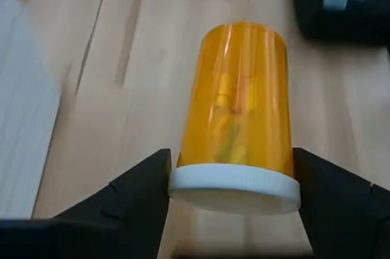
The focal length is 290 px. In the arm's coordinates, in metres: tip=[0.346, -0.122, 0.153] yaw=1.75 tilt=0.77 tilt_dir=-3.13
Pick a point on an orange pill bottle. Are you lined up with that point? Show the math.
Orange pill bottle: pixel (234, 115)
Spot straight below the gripper: (232, 158)
Error right in the image ≈ -0.006 m
Error up in the image ≈ 0.006 m
Image right, in the arm's axes = (cos(yaw), sin(yaw)) = (cos(1.75), sin(1.75)) = (-0.178, 0.984)
Image up, in the arm's axes = (-sin(yaw), cos(yaw)) = (-0.984, -0.178)
Move = error right × image right + error up × image up = -0.006 × (-0.178, 0.984) + 0.006 × (-0.984, -0.178) = (-0.005, -0.007) m
Goal = tip + move = (0.346, -0.122) + (-0.005, -0.007) = (0.341, -0.129) m
Distance to move = √((-0.005)² + (-0.007)²) = 0.009 m
Lined up (within 0.02 m)? 0.009 < 0.02, so yes
